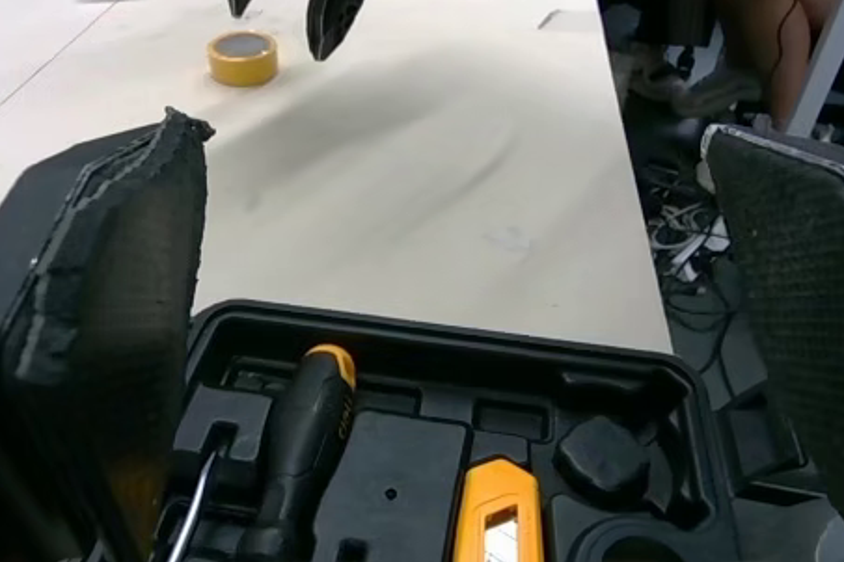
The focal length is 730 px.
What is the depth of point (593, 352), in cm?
25.4
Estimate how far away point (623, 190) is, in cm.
39.5
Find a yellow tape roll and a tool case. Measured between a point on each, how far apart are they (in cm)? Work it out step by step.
Yellow tape roll: pixel (243, 58), depth ≈ 46.7 cm
Tool case: pixel (68, 473), depth ≈ 6.2 cm
Difference across the image ≈ 14.4 cm
Depth difference = 46.7 - 6.2 = 40.5 cm
Straight-line distance = √(difference across the image² + depth difference²) = √(14.4² + 40.5²) = 43.0 cm
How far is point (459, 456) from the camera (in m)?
0.23
